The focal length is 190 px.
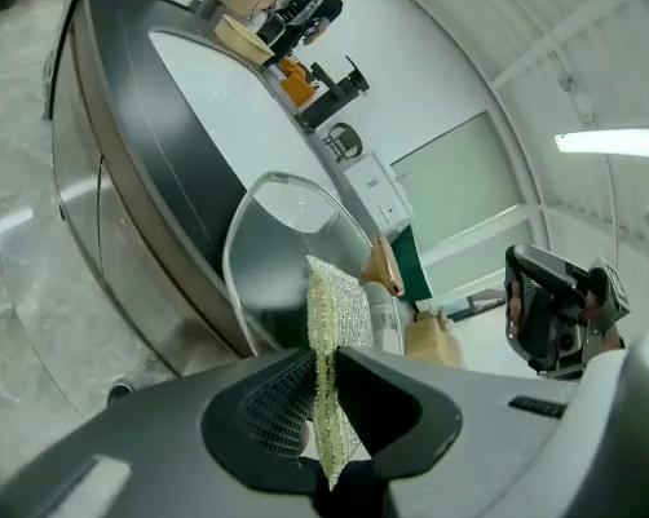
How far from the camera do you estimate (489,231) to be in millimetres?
2682

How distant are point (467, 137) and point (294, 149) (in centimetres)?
339.2

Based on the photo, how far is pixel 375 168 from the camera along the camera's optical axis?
7.857 ft

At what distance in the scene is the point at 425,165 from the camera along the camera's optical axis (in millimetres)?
2683

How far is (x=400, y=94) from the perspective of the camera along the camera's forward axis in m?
2.242

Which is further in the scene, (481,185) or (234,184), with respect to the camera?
(481,185)

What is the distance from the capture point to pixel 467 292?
10.601 ft

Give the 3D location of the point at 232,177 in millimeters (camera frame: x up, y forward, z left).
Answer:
(75, 162, 85)

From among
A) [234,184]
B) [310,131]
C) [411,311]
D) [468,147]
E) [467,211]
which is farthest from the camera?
[411,311]

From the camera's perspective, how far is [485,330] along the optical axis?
3264 millimetres

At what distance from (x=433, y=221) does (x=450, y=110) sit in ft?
5.916

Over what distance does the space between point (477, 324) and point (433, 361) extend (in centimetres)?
222.6

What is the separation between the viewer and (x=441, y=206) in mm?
2876

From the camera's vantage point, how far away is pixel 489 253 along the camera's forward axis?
2879 mm

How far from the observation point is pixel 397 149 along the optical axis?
2665mm

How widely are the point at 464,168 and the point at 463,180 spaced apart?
18.7 cm

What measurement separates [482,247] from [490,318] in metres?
1.700

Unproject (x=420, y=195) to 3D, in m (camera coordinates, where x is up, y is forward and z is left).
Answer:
(1.036, 2.907, -1.577)

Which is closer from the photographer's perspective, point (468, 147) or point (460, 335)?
point (468, 147)

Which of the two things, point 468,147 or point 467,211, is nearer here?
point 468,147

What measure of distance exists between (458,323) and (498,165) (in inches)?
127.71

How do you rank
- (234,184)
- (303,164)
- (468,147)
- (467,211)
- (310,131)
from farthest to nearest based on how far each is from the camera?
1. (467,211)
2. (468,147)
3. (310,131)
4. (303,164)
5. (234,184)

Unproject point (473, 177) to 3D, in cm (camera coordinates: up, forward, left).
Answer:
(129.4, 251.3, -238.4)
